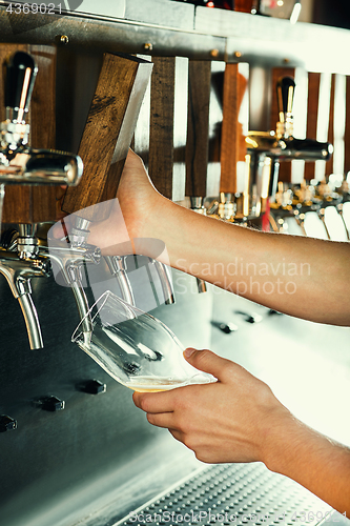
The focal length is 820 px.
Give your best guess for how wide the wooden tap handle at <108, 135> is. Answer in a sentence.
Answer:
The wooden tap handle at <108, 135> has a width of 55 millimetres.
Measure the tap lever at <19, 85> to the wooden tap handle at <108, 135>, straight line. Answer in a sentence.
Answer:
A string stretched from the tap lever at <19, 85> to the wooden tap handle at <108, 135> would measure 195 millimetres.
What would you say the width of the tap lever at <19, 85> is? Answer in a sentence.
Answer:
To fit around the tap lever at <19, 85>, the fingers should spread 26 millimetres.
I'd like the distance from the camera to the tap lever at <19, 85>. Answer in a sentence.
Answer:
The camera sees the tap lever at <19, 85> at a depth of 790 millimetres.
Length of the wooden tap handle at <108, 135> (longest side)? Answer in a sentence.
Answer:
The length of the wooden tap handle at <108, 135> is about 197 millimetres.
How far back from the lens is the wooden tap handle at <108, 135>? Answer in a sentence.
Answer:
In camera coordinates, the wooden tap handle at <108, 135> has a depth of 971 millimetres.
